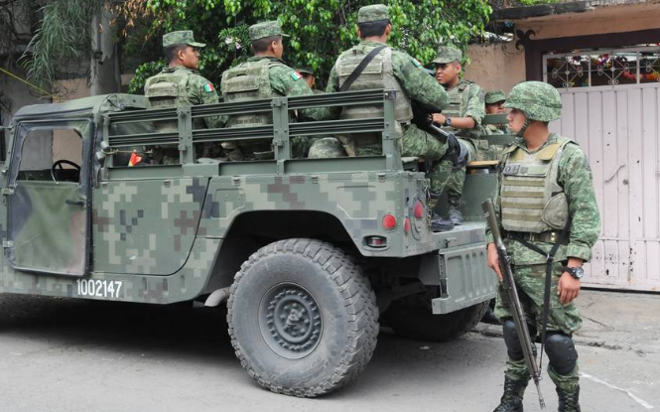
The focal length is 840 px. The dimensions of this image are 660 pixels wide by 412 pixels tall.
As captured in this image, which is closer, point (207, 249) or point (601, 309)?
point (207, 249)

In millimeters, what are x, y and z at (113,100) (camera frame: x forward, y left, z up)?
(6205, 1608, 782)

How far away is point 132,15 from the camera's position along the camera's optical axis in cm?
867

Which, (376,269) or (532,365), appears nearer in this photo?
(532,365)

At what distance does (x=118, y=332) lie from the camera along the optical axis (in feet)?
23.6

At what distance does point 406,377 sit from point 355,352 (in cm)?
85

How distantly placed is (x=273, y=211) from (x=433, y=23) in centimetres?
320

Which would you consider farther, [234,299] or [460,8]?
[460,8]

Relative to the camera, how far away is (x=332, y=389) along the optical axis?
5027 mm

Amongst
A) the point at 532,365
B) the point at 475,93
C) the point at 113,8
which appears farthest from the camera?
the point at 113,8

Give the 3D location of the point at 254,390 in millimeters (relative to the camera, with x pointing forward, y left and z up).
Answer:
(5326, 475, -1161)

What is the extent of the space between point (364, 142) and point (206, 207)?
1118 mm

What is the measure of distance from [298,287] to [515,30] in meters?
4.79

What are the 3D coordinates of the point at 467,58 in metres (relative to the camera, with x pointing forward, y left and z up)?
(8.04, -1.31, 1.40)

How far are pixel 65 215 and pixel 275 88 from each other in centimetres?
183

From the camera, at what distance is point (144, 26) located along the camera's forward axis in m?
9.46

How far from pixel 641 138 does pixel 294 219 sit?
4396 mm

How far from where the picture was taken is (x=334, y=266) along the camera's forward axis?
198 inches

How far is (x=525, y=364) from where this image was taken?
439 centimetres

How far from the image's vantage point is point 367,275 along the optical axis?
535cm

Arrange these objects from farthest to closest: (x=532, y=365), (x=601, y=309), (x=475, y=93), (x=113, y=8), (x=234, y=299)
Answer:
(x=113, y=8) > (x=601, y=309) > (x=475, y=93) > (x=234, y=299) > (x=532, y=365)

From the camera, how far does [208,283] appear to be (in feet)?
18.2

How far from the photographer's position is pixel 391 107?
197 inches
